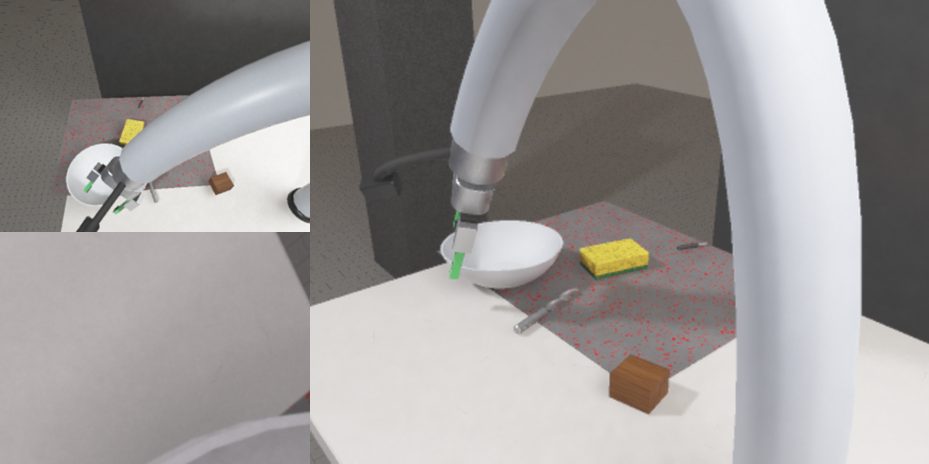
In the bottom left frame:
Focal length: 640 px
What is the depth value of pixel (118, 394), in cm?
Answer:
Around 19.4 cm.
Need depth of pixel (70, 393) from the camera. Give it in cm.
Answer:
Close to 18.7 cm.
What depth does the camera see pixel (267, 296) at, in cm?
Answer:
Roughly 21.1 cm from the viewpoint.
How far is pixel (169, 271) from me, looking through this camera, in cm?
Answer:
Its depth is about 19.4 cm.
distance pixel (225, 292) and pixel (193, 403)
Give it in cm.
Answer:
3.6 cm or so.
